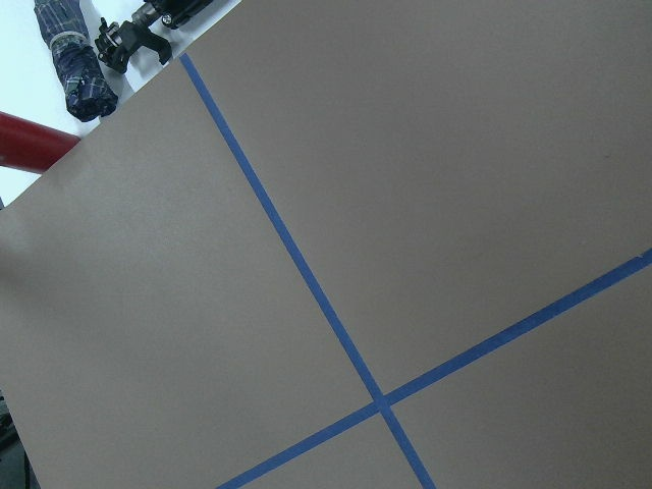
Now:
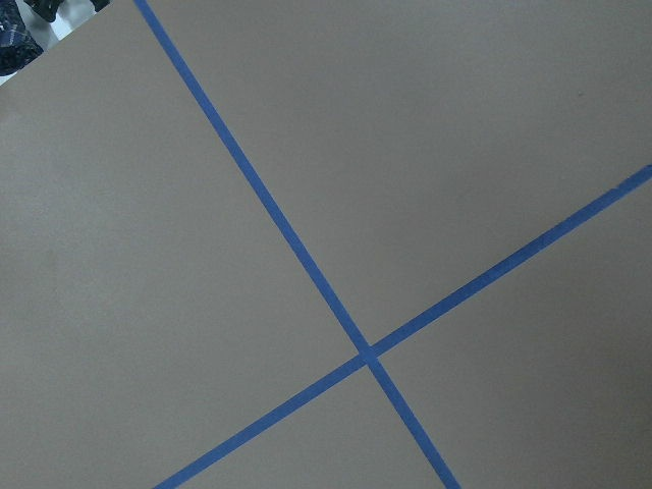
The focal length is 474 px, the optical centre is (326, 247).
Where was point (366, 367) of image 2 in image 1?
[379, 414]
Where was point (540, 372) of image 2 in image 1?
[548, 436]
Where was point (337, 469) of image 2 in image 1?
out of view
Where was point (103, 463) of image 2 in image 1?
[158, 471]
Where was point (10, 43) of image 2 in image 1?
[90, 96]
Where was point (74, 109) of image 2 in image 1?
[136, 164]
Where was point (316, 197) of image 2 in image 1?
[339, 251]
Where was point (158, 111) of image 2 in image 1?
[204, 168]
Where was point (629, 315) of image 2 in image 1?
[646, 388]
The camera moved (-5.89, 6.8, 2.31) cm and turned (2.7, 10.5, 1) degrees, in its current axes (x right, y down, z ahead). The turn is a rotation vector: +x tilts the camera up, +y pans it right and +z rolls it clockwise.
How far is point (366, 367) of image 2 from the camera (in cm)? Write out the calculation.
Match in image 1: (379, 414)
Lens distortion: small
Corrected for the turn = (379, 414) rotated by (-2.7, -10.5, -1) degrees = (295, 439)
Shift in y = 439 - 367 = 72 px
Pixels from centre = 439 - 247 = 192 px
Depth = (focal length * move down - pixels from centre * move ahead) / shift = (474 * 6.8 - 192 * 2.31) / 72 = (3223.2 - 443.52) / 72 = 2779.68 / 72 = 38.6 cm
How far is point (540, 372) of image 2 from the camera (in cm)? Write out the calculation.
Match in image 1: (548, 436)
Lens distortion: small
Corrected for the turn = (548, 436) rotated by (-2.7, -10.5, -1) degrees = (456, 446)
Shift in x = 456 - 540 = -84 px
Pixels from centre = 456 - 326 = 130 px
Depth = (focal length * move right - pixels from centre * move ahead) / shift = (474 * (-5.89) - 130 * 2.31) / (-84) = (-2791.86 - 300.3) / (-84) = -3092.16 / (-84) = 36.8 cm
